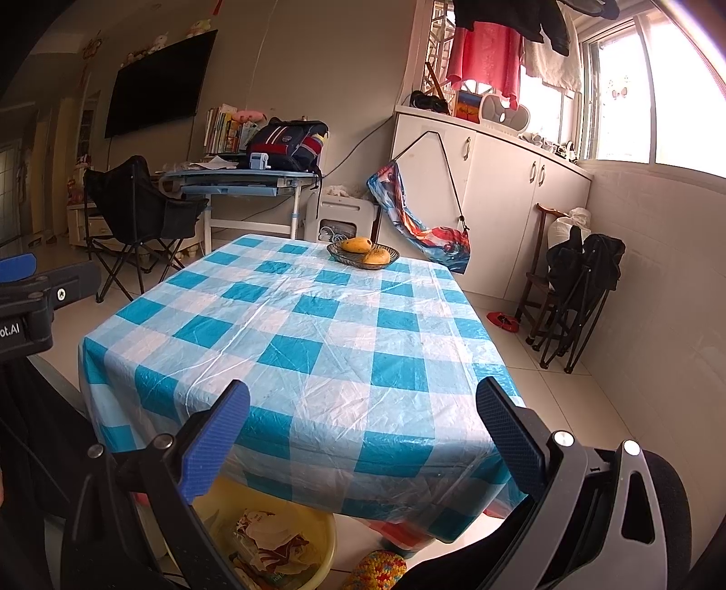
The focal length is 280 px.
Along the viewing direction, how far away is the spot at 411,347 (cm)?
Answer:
31 centimetres.
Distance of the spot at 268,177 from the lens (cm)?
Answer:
107 centimetres.
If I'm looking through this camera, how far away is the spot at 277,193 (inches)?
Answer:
45 inches.
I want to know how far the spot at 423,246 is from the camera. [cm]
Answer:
133 centimetres.
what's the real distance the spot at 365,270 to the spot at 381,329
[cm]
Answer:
21 centimetres.
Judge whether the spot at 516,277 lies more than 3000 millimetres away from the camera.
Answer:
No.
